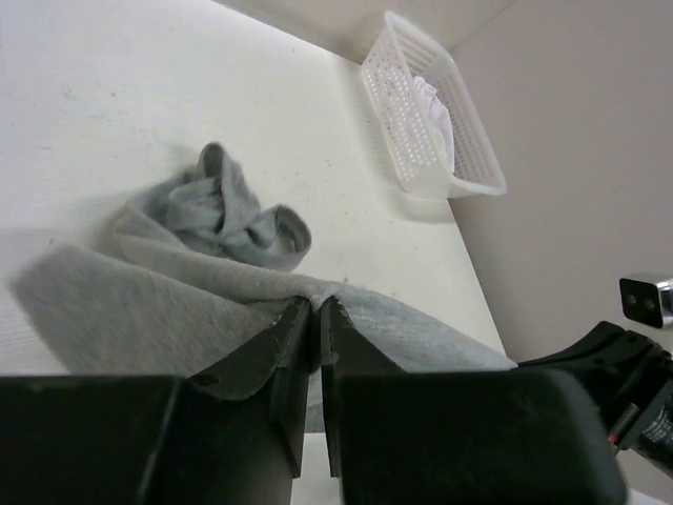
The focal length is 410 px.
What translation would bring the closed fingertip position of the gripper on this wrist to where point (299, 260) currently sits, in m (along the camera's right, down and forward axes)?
(-0.029, -0.014, 0.323)

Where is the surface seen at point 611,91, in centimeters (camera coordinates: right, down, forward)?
(47.9, -28.3, 68.6)

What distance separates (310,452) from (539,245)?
2.719 feet

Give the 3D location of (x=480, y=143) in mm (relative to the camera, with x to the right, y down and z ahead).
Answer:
(313, -237, 844)

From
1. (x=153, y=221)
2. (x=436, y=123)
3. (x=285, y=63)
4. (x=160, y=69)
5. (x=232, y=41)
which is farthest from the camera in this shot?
(x=436, y=123)

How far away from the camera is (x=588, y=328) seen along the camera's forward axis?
72.6 cm

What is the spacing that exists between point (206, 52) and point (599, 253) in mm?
705

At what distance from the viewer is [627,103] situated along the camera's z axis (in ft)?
2.203

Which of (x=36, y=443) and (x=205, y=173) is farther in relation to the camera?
(x=205, y=173)

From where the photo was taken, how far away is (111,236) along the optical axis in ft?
1.187

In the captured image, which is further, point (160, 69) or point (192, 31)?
point (192, 31)

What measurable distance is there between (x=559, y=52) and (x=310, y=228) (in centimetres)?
59.4

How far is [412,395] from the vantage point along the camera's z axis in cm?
3.3

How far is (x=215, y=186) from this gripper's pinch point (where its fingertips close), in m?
0.303

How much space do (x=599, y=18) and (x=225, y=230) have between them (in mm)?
740

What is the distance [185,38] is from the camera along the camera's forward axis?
1.655 ft

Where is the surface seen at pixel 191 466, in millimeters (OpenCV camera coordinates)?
(-11, 16, 32)

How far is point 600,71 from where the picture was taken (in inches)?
27.41

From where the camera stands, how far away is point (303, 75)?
65.1 centimetres

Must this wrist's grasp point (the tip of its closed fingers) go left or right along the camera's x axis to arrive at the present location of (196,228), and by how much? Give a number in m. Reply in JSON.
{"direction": "left", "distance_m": 0.120}

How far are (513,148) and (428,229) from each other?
0.254 meters

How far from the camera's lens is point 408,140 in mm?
711

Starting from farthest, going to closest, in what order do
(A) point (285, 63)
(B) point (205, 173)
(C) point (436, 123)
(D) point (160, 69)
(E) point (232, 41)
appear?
(C) point (436, 123)
(A) point (285, 63)
(E) point (232, 41)
(D) point (160, 69)
(B) point (205, 173)

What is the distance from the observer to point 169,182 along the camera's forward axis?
414 millimetres

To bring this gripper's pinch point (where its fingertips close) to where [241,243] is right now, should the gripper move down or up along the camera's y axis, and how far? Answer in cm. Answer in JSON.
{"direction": "up", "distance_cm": 3.2}

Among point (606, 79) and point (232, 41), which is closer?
point (232, 41)

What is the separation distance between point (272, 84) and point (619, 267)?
2.103ft
